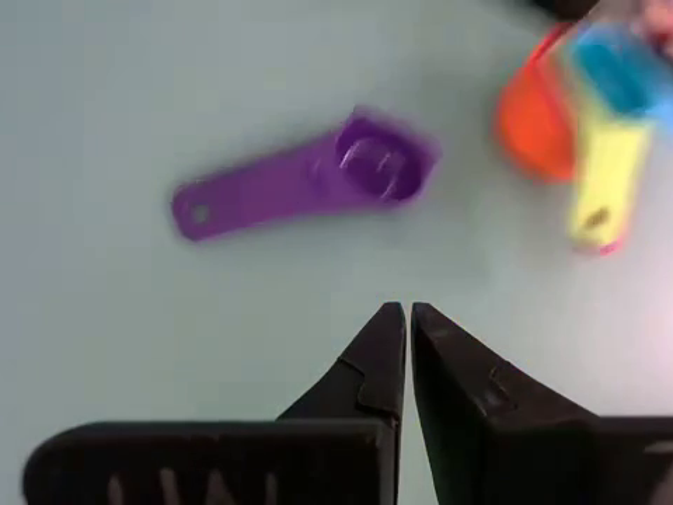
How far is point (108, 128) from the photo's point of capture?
0.670 ft

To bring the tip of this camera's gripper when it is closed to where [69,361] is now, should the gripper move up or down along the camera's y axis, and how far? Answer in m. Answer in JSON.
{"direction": "down", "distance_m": 0.022}

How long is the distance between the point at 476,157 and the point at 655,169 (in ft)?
0.509

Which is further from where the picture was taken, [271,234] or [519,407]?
[271,234]

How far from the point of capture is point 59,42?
0.689ft

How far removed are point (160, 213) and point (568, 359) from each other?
216mm

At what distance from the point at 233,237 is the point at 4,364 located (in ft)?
0.300

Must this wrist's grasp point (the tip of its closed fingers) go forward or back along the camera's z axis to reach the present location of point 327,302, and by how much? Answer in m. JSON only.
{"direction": "forward", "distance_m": 0.100}

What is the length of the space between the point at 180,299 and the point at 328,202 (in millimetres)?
77

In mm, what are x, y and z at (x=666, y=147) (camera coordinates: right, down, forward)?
(248, -78, 320)

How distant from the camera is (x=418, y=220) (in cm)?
23.6

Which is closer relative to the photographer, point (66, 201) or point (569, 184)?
point (66, 201)

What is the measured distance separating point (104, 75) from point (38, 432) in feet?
0.489

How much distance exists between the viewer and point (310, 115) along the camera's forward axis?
0.777ft

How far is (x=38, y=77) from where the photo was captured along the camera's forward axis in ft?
0.664

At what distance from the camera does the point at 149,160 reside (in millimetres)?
205

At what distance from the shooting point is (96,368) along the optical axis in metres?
0.174

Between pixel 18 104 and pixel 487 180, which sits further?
pixel 487 180

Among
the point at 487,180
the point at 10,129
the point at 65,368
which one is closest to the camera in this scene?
the point at 65,368

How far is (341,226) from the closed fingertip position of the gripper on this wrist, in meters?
0.119

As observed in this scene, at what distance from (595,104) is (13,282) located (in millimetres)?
269

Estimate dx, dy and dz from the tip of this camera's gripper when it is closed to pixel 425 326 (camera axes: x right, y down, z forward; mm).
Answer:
(-2, -3, -19)

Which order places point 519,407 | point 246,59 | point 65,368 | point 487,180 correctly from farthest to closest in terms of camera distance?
point 487,180
point 246,59
point 65,368
point 519,407

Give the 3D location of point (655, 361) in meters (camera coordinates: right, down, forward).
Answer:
(0.188, 0.064, 0.253)

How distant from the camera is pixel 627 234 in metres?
0.279

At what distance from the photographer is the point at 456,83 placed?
0.904 ft

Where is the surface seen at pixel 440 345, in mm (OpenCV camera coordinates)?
(19, 16, 80)
